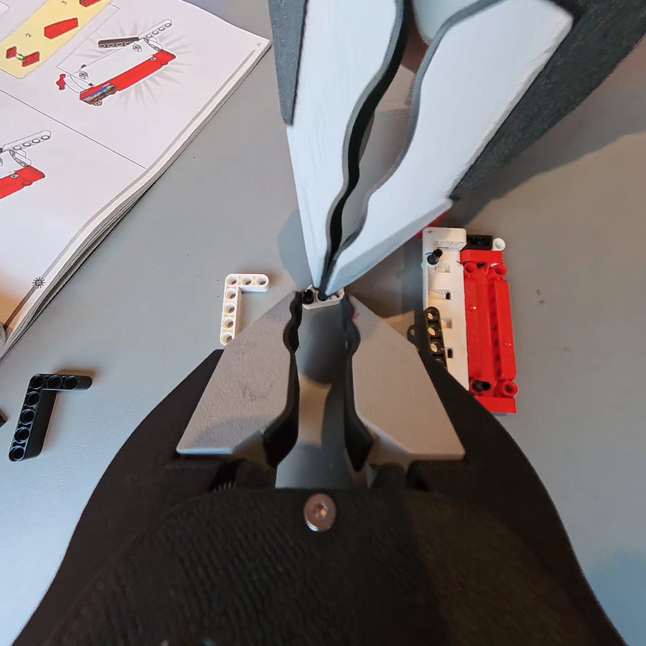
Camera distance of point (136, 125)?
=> 175 millimeters
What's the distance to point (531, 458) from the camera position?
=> 138 millimeters
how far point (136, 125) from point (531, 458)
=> 303 millimeters
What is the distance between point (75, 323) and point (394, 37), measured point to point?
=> 185 millimeters
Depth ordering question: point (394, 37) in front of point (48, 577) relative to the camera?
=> Yes
